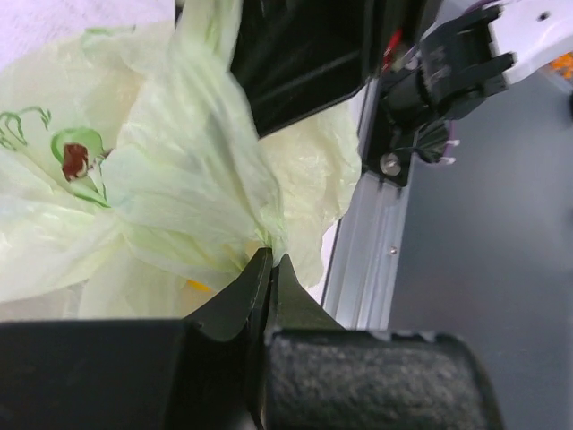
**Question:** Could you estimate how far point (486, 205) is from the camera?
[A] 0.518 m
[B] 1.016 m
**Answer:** A

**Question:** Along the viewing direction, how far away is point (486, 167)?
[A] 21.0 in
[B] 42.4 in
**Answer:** A

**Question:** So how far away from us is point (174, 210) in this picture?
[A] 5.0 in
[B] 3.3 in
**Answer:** A

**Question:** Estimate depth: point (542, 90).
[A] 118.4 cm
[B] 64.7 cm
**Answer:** B

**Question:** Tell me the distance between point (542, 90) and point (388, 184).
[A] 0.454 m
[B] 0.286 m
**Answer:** A

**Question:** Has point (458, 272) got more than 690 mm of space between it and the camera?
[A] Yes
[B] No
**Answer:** B

